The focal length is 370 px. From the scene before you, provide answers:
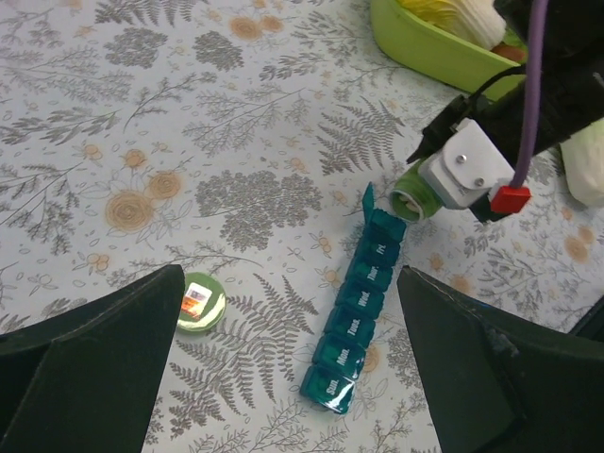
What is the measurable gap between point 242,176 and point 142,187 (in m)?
0.10

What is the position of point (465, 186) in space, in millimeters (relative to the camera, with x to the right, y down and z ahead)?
(114, -29, 245)

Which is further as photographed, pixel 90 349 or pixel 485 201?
pixel 485 201

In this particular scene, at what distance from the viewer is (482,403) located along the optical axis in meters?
0.08

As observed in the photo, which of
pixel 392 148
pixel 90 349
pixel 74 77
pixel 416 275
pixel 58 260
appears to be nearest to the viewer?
pixel 90 349

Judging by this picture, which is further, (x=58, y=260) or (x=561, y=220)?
(x=561, y=220)

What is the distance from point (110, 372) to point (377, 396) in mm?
294

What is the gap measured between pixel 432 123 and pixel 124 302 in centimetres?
28.3

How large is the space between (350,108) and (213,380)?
353 millimetres

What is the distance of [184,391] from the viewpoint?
288mm

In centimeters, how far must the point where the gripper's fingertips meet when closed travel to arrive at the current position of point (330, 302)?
21.7

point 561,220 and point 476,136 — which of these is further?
point 561,220

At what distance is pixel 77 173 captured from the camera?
32.9cm

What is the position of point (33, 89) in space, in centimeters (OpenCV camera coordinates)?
(-24.7, -13.3, 34.6)

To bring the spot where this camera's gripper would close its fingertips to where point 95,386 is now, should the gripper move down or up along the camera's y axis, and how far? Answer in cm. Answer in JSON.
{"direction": "down", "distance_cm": 1.9}

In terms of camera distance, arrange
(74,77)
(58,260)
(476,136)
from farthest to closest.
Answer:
1. (74,77)
2. (58,260)
3. (476,136)

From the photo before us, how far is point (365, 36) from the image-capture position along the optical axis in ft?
1.76

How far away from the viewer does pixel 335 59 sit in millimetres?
496

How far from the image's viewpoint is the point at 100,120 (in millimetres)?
355

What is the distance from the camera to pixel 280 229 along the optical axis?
37.0 centimetres

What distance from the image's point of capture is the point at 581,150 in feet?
1.70

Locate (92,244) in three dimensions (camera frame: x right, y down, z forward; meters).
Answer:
(-0.170, 0.013, 0.309)

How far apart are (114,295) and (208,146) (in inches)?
11.68

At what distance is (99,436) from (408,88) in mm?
542

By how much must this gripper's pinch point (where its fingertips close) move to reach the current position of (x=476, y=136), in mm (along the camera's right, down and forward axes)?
(122, -80, 94)

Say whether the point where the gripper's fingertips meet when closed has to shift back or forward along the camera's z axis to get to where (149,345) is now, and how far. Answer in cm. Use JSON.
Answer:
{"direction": "back", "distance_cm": 3.3}

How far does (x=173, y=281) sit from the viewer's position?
0.456 feet
